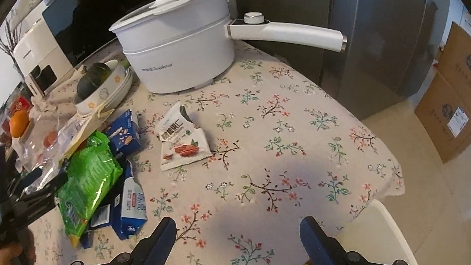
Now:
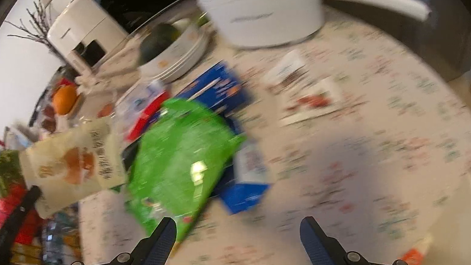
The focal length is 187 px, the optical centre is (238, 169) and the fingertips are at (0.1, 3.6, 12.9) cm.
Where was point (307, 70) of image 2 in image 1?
[182, 123]
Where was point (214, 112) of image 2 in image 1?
[115, 154]
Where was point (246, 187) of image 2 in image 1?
[128, 220]
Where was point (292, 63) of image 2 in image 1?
[172, 116]
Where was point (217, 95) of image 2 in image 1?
[119, 141]
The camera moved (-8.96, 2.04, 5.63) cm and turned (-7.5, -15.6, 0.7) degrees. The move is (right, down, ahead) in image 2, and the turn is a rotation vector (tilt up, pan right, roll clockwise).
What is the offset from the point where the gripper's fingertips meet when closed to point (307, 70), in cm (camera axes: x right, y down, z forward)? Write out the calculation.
Match in image 1: (182, 123)
Lens distortion: too large to triangulate
Depth ≈ 18.5 cm
Right of the camera ≈ 8.1 cm
Down from the camera ≈ -11.6 cm
From the fingertips = (right, down, depth) - fingertips = (8.1, -11.6, 18.5) - (0.1, 3.6, 12.9) = (8.0, -15.2, 5.6) cm
If I closed now, would that point be between the fingertips? no
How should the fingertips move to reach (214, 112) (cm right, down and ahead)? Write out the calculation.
Match in image 1: (115, 154)
Lens distortion: too large to triangulate
Depth ≈ 22.6 cm
Right of the camera ≈ -3.1 cm
Down from the camera ≈ -7.2 cm
From the fingertips = (right, down, depth) - fingertips = (-3.1, -7.2, 22.6) - (0.1, 3.6, 12.9) = (-3.2, -10.8, 9.7) cm
If I closed now, would that point be between the fingertips? no
